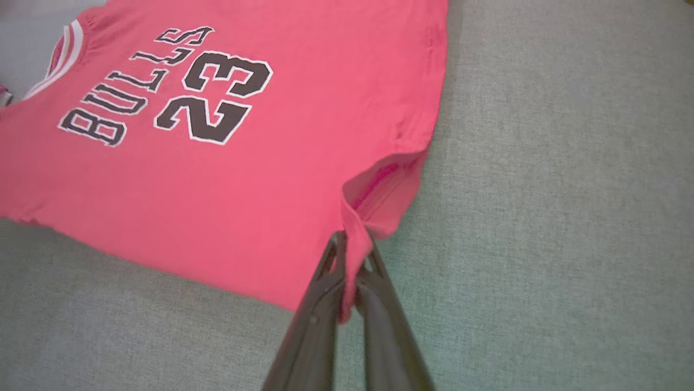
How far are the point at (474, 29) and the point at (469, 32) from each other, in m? about 0.006 meters
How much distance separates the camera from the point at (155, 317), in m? about 0.188 meters
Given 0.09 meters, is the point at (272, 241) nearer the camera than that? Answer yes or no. no
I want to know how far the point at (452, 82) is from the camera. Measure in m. about 0.206 meters
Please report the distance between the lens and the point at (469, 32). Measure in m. about 0.223 meters
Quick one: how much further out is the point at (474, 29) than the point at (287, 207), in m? about 0.047 meters
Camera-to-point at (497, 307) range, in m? about 0.160 meters
